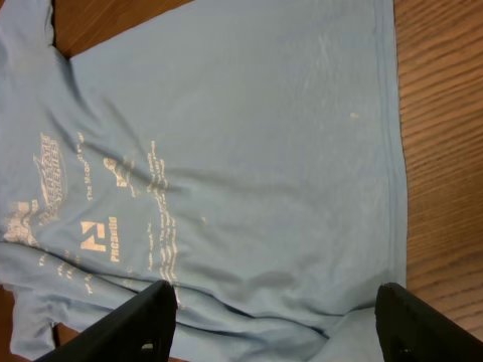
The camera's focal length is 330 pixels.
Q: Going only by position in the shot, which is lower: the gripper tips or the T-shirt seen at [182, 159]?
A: the gripper tips
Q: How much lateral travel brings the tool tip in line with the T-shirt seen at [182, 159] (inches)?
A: left 4.0
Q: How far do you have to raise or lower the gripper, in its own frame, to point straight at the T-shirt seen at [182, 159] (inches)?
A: down 2.2
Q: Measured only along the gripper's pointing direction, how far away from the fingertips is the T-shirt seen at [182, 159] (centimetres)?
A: 26.0
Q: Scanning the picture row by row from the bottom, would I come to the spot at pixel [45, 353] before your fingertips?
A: yes
